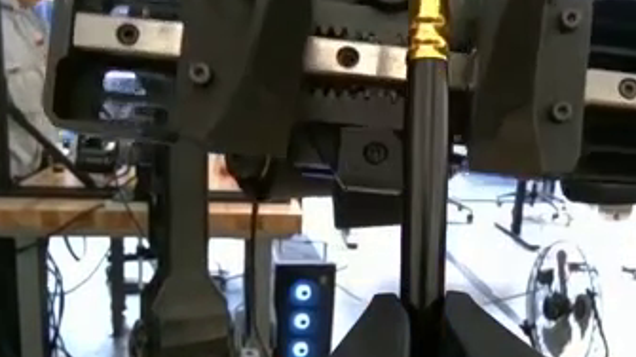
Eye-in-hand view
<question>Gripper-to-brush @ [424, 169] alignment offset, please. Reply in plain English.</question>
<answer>Slide 0.2 centimeters to the left and 2.7 centimeters up.</answer>
